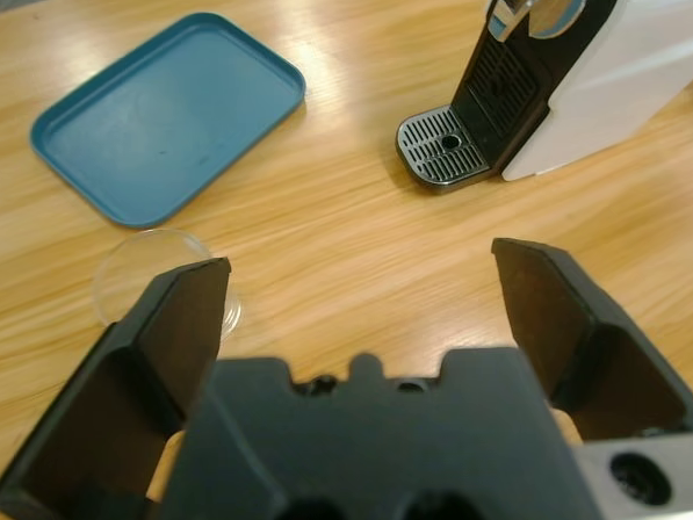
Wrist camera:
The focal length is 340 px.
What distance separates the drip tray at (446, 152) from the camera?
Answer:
13.5 in
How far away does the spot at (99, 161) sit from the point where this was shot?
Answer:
13.2 in
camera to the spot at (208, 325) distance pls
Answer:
4.1 in
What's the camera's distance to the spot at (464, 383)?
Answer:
2.0 in
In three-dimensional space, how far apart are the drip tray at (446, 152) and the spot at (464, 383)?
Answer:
12.9 in
